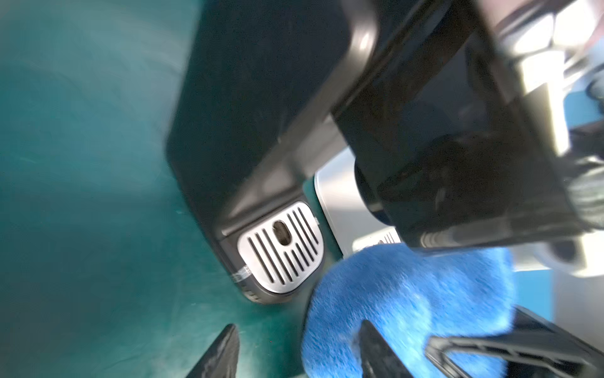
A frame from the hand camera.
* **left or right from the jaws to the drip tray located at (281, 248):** left
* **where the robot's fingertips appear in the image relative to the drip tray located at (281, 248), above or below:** below
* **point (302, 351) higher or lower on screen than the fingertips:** lower
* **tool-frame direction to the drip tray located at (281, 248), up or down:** down
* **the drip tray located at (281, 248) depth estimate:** 21 centimeters
